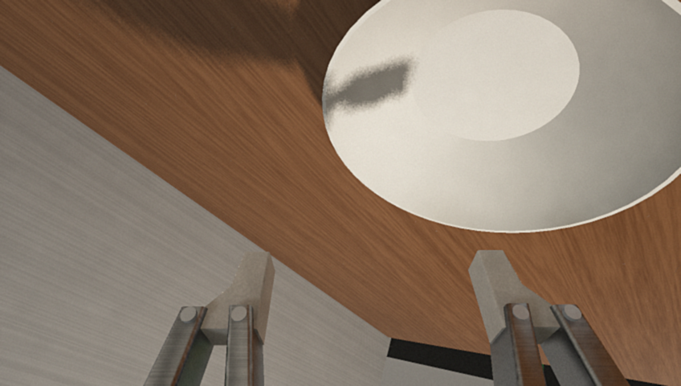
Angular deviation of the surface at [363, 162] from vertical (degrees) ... 35
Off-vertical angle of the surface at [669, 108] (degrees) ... 38
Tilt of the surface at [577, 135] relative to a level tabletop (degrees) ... 47
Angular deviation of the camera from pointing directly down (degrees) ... 59
